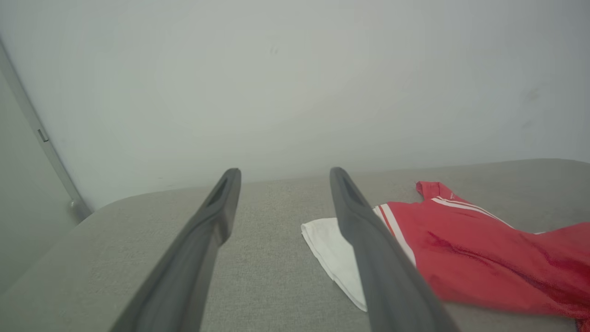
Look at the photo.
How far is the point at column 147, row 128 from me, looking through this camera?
around 608mm
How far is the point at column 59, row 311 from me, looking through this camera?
around 233mm
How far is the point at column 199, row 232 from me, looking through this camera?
around 73mm
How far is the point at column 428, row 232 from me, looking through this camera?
around 263mm
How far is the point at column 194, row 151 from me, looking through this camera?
around 639mm
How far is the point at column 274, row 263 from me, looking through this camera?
around 274mm
